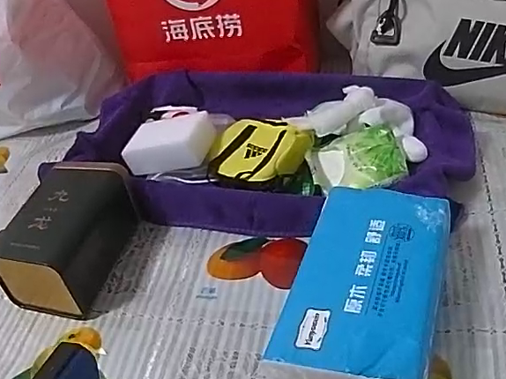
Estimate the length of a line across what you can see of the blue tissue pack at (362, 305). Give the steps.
Physical size ≈ 8.6 cm
Edge pixels: (288, 294), (434, 316)
Size in the image = √((434 - 288)² + (316 - 294)²) = 148 px
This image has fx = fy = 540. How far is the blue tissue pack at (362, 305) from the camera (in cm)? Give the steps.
Distance = focal length · physical size / size in the image = 540 · 8.6 / 148 = 31.4 cm
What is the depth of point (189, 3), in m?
0.555
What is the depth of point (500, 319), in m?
0.351
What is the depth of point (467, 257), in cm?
39.7
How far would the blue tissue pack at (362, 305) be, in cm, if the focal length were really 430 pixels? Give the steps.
Distance = focal length · physical size / size in the image = 430 · 8.6 / 148 = 25.0 cm
